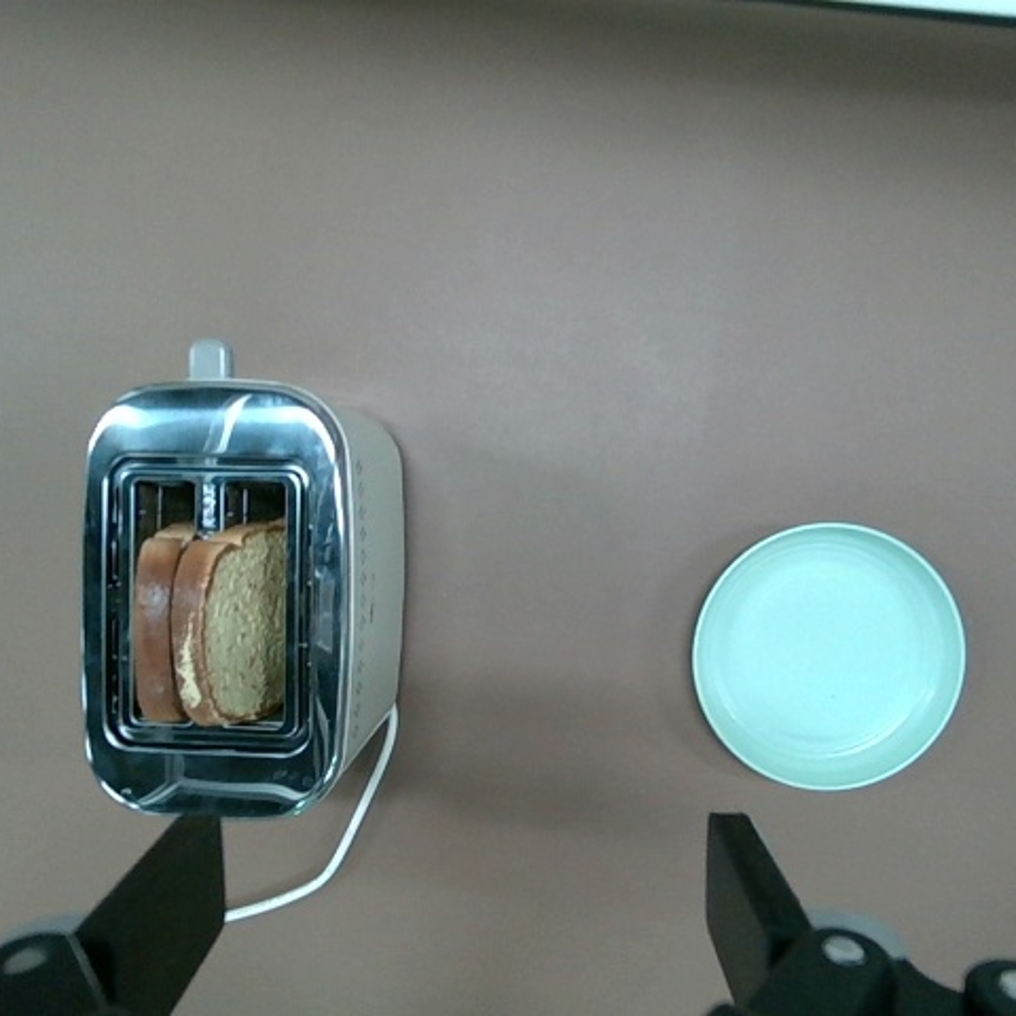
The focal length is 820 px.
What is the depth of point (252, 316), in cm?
63.7
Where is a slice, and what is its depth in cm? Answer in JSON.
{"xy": [227, 623], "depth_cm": 43.4}
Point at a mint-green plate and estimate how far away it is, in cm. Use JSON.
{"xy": [830, 633], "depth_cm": 61.8}
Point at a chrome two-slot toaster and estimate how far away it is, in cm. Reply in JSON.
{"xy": [265, 496], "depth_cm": 48.1}
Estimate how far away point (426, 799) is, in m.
0.642
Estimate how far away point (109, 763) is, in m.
0.464
